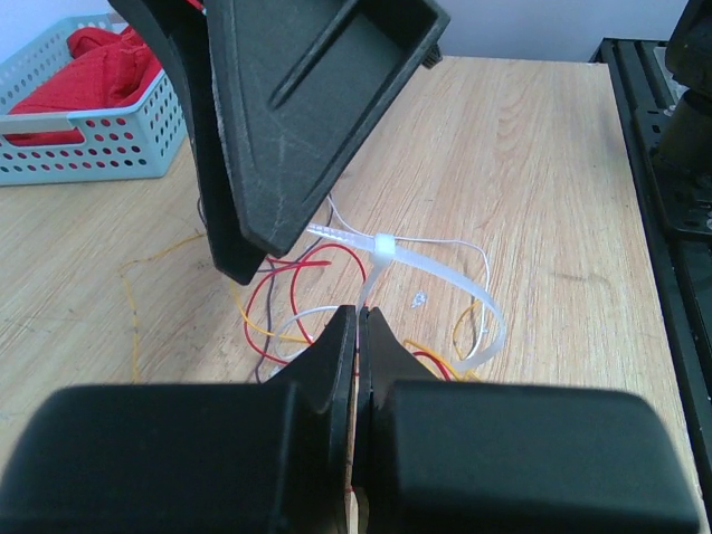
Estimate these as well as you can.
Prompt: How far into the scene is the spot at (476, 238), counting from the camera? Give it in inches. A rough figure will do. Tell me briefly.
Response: 14 in, roughly.

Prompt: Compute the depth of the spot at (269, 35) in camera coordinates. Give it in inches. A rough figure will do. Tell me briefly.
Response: Somewhere near 4 in.

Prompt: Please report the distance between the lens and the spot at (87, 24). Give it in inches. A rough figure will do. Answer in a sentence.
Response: It's 24 in away.

